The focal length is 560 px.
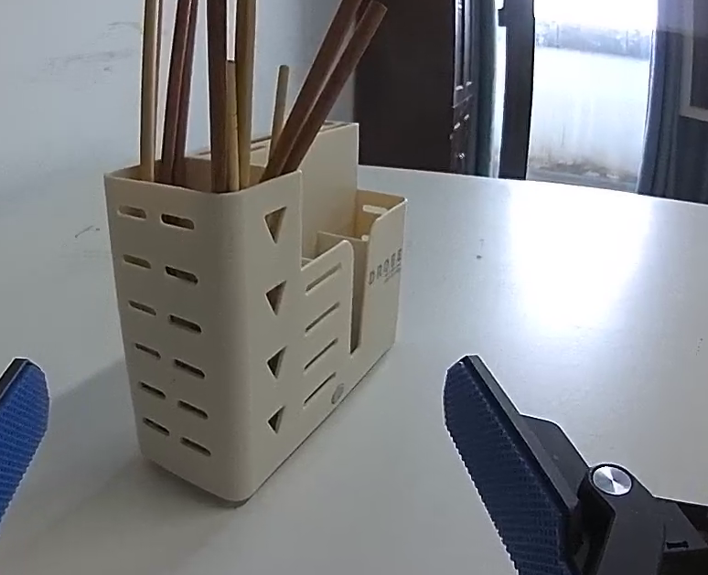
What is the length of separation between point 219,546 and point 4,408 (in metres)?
0.147

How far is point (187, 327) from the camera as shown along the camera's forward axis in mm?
197

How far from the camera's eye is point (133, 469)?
0.801ft

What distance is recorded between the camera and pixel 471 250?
22.60 inches

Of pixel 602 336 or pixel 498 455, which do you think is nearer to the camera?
pixel 498 455

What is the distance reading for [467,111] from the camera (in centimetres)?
248.6

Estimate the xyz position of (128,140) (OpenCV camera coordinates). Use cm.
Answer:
(-43.3, -28.4, 100.3)

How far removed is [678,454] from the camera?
275mm

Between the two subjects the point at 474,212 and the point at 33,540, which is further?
the point at 474,212

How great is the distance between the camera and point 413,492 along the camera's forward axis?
0.819 ft

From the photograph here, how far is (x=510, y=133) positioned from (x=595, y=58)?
0.663m

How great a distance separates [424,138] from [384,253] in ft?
6.581

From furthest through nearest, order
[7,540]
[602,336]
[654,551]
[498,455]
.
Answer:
[602,336] > [7,540] > [498,455] > [654,551]

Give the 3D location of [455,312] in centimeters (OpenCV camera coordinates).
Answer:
(8.0, 2.0, 43.9)

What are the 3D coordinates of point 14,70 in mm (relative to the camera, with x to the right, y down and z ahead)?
(-513, -328, 701)

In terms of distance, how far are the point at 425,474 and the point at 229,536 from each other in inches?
3.86

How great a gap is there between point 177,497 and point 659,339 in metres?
0.373

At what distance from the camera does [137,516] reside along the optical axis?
0.216m

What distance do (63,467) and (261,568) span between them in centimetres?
11.1

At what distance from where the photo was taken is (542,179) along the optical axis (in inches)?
124.07

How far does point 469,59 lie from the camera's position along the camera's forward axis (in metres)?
2.410

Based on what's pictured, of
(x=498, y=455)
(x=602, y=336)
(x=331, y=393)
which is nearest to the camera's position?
(x=498, y=455)

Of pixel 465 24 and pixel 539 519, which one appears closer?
pixel 539 519
